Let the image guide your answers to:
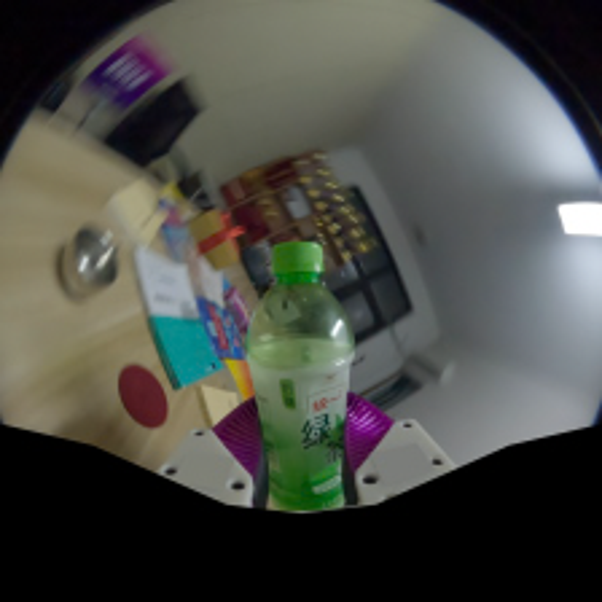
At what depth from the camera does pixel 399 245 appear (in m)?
3.486

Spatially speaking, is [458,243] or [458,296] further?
[458,296]

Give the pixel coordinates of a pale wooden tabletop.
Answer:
(68,202)

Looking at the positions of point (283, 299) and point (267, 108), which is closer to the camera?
point (283, 299)

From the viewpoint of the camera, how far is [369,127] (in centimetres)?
257.7

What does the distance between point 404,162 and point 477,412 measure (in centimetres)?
316.6

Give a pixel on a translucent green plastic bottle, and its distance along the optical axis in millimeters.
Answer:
(302, 377), 91 millimeters

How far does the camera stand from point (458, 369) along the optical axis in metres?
2.717

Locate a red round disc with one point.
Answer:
[141,393]

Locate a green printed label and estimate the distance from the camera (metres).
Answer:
(305, 409), 0.095 metres

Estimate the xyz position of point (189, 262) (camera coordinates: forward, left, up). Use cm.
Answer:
(57.7, 30.5, 10.2)

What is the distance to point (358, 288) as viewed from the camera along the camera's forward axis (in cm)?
351.5

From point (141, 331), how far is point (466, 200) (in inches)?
108.04

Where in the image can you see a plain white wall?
[485,162]

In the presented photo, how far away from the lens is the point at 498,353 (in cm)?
224.1

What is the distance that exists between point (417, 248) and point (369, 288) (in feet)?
3.335

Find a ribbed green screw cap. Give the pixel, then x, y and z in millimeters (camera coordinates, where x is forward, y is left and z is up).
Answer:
[299, 262], at (103, 1, 17)

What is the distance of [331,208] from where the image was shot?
317.8 centimetres

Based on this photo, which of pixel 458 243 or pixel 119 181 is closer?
pixel 119 181

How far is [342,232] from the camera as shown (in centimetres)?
323.8

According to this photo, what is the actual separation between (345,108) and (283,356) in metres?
3.001

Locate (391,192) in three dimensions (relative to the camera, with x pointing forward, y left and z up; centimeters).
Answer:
(315.2, -135.7, 164.9)

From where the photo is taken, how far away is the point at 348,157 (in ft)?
10.582
